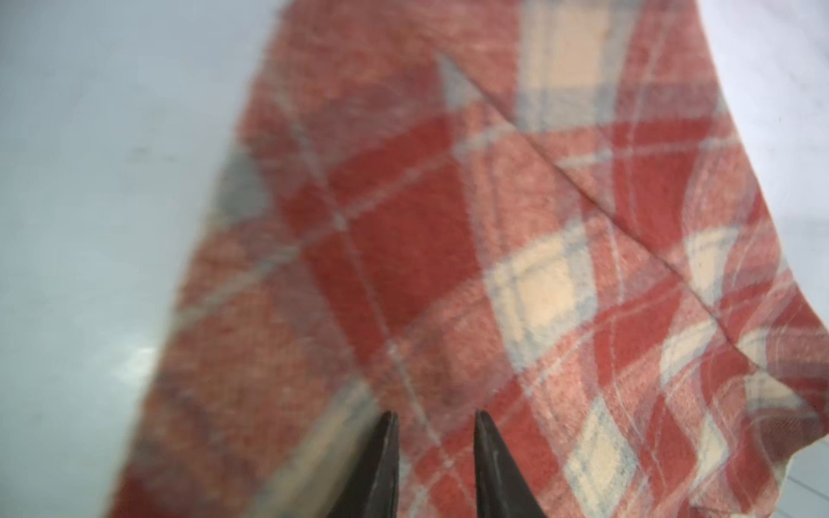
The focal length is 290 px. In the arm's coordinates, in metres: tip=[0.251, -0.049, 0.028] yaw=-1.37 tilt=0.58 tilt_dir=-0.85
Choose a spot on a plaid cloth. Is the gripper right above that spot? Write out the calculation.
Plaid cloth: at (404, 246)
Going straight down, the gripper lands at: (420, 416)
Offset right in the picture ≈ -0.004 m
Offset up in the picture ≈ 0.054 m
Picture right, in the arm's axes = (cos(yaw), sin(yaw)) = (cos(-1.37), sin(-1.37)) = (0.199, -0.980)
Picture up, in the arm's axes = (-sin(yaw), cos(yaw)) = (0.980, 0.199)
Move = offset right × picture right + offset up × picture up = -0.004 × (0.199, -0.980) + 0.054 × (0.980, 0.199) = (0.052, 0.015) m
Target = tip + move = (0.251, -0.049) + (0.052, 0.015) = (0.303, -0.034) m
Length of the move = √(0.052² + 0.015²) = 0.054 m
Lined up (within 0.02 m)? 0.054 ≥ 0.02, so no
